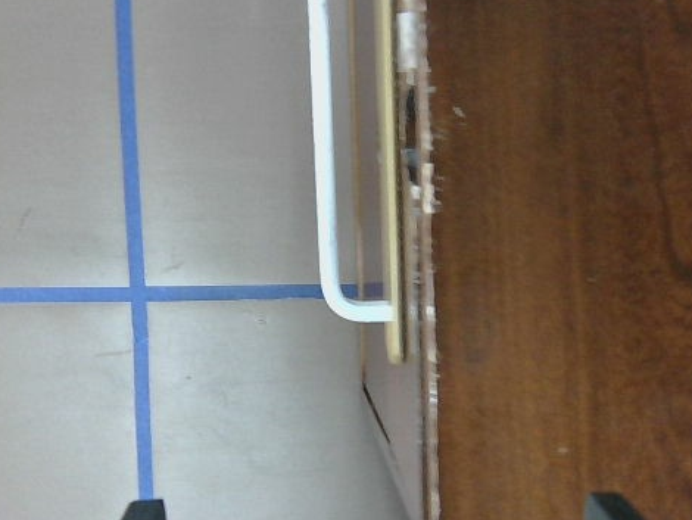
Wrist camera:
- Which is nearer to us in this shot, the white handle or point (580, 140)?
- Point (580, 140).
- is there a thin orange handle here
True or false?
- False.
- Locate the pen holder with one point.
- Not in frame.
